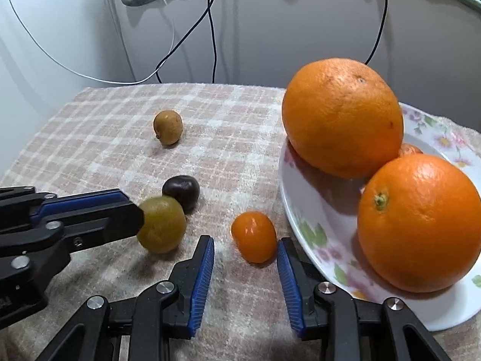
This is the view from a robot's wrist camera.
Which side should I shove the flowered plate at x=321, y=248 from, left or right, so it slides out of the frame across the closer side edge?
left
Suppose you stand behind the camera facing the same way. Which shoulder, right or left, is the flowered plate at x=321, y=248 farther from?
left
